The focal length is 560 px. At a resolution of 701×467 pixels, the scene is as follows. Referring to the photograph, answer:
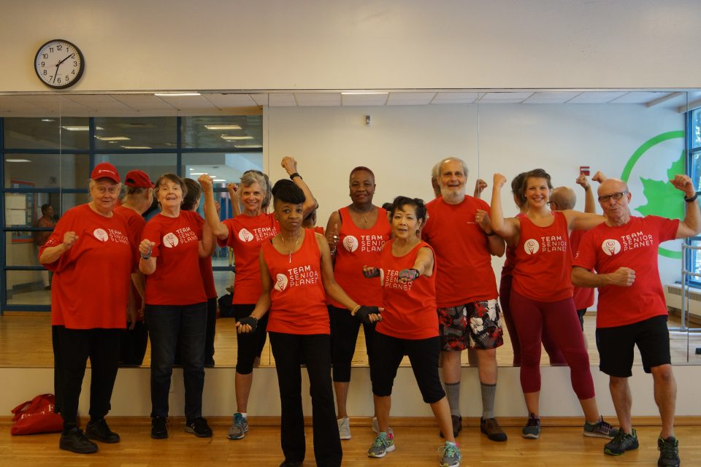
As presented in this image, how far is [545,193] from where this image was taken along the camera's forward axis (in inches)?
139

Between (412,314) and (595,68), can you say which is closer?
(412,314)

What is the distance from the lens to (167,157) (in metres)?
3.95

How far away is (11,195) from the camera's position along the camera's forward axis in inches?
161

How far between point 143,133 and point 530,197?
8.92 ft

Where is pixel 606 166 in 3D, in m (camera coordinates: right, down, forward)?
(1.84, -0.48, 4.02)

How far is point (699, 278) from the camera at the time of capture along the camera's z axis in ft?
13.0

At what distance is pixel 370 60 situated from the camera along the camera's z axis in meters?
4.03

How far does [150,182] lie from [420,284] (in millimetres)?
2048

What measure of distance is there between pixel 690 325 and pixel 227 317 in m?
3.28

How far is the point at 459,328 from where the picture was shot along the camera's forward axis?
3.54 meters

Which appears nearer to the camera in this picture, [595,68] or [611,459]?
[611,459]

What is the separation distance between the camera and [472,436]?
3621 mm

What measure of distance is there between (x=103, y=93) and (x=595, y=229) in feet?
11.4

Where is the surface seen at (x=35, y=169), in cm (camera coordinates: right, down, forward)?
(-231, -47, 409)

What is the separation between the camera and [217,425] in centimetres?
385

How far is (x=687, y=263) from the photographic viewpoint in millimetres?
4008

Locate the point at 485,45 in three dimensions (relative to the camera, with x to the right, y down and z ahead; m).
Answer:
(0.97, -1.36, 4.04)

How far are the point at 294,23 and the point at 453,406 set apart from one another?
9.45 feet

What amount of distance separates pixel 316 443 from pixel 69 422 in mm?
1624
